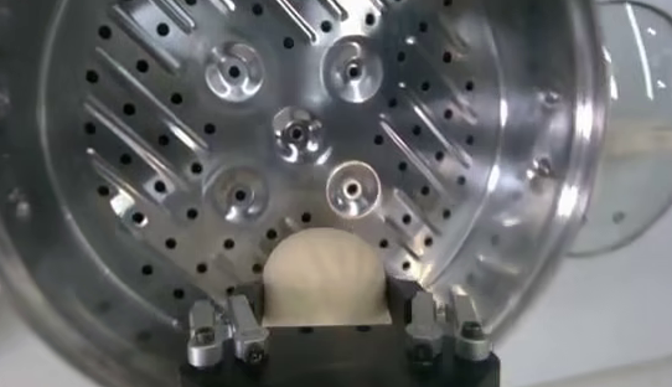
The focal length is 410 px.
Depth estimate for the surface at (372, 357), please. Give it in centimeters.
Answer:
Maybe 14.9 centimeters.
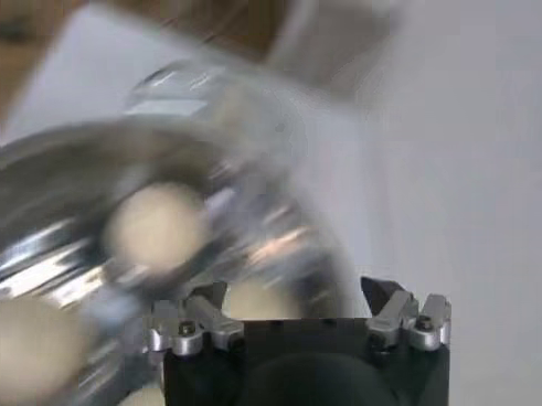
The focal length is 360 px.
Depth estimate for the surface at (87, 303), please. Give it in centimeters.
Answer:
Maybe 28.7 centimeters.
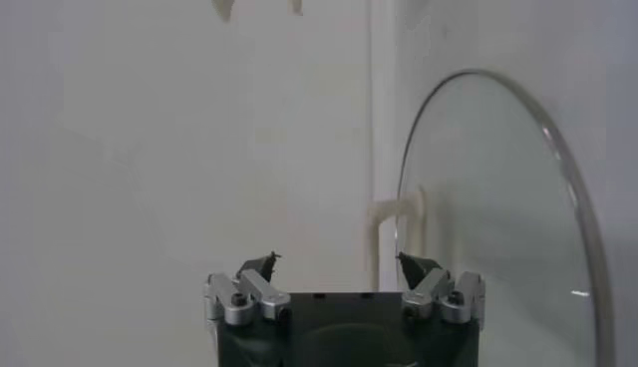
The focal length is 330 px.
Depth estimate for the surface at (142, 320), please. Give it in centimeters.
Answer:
Maybe 53.1 centimeters.
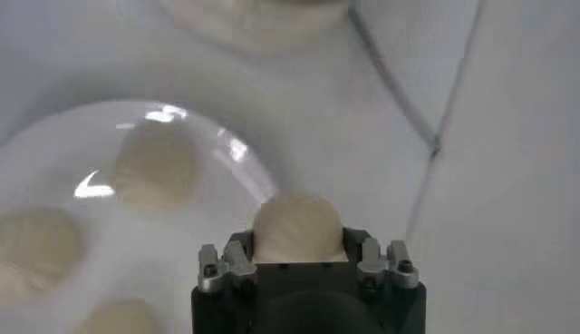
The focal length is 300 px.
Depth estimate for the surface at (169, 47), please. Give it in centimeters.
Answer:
Maybe 30.9 centimeters.
